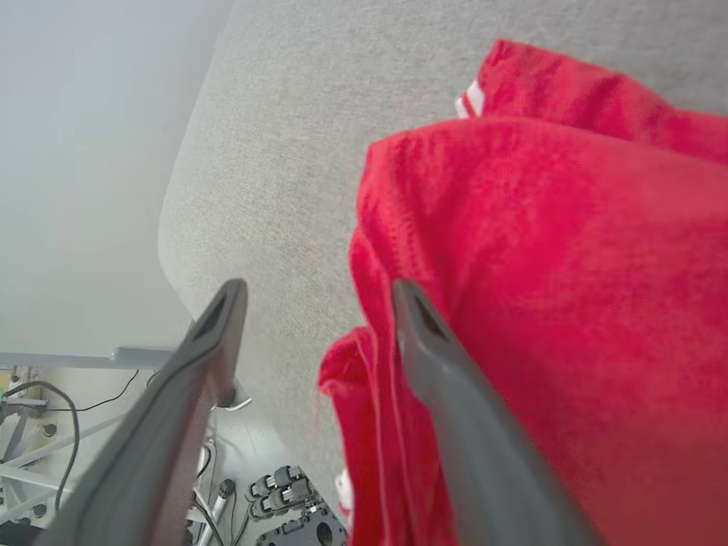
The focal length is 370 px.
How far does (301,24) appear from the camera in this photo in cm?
26.9

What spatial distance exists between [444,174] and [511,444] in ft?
0.30

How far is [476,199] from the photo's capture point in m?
0.13

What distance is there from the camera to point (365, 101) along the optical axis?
20.6cm

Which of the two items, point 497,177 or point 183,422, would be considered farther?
point 497,177

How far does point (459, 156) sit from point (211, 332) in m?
0.10

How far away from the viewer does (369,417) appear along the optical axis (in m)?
0.13

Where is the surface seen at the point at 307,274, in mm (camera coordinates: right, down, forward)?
(-33, 1, 213)

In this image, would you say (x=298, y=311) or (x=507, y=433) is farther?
(x=298, y=311)

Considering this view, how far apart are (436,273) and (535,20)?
11.4 cm

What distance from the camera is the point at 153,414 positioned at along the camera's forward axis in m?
0.06

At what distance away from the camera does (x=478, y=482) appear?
0.06m

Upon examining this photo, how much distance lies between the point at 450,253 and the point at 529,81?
6.6cm

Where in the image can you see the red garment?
(590, 266)

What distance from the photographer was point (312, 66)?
0.24 meters

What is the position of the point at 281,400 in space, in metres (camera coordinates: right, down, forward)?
(-0.049, 0.076, 0.218)

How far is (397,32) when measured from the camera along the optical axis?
20.2 cm
